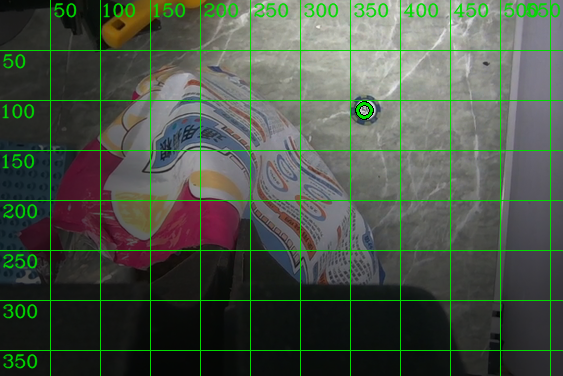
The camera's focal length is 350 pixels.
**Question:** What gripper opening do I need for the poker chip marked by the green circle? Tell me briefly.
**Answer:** Just about 4.0 centimeters.

